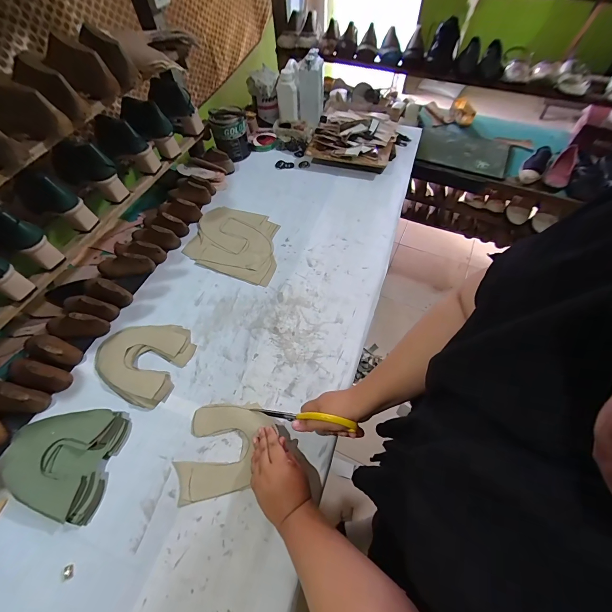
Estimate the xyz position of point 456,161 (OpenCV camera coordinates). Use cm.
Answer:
(61.9, -59.3, 123.1)

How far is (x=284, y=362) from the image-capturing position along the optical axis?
63.6 cm

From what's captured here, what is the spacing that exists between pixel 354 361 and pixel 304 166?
0.688 m

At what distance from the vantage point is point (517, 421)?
0.225 m

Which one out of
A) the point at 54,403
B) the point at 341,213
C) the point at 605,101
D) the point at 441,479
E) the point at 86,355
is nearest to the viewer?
the point at 441,479

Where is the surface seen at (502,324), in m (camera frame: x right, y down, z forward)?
(0.165, 0.016, 0.251)

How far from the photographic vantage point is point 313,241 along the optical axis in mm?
810

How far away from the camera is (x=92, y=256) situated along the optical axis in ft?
3.321

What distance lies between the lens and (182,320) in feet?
2.304

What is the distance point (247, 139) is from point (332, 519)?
142.2 cm

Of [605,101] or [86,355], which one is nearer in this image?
[86,355]

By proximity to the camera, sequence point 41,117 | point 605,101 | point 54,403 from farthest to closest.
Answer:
point 605,101
point 54,403
point 41,117

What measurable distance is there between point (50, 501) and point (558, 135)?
200.5cm

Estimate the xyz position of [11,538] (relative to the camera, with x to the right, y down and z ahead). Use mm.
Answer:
(-483, 381, 491)

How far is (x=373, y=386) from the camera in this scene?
0.483 metres

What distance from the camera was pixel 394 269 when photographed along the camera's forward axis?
174.2 cm

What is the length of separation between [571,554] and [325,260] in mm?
668

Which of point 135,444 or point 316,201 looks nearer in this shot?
point 135,444

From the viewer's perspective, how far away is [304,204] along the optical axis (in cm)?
87.4

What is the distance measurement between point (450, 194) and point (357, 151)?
2.238ft

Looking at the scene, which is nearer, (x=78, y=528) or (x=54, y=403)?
(x=78, y=528)

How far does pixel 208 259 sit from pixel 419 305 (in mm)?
1202

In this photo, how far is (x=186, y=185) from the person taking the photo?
2.900ft
